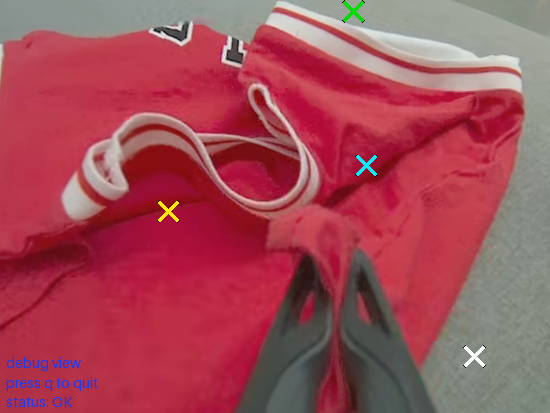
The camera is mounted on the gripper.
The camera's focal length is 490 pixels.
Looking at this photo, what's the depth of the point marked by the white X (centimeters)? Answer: 17.6 cm.
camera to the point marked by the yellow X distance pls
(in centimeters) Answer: 20.1 cm.
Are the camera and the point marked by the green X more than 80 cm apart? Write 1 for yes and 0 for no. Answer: 0
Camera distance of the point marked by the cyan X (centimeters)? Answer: 22.0 cm.
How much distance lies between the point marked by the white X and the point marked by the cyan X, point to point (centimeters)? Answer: 9.5 cm.
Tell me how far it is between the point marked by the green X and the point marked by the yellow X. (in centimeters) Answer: 37.5 cm.
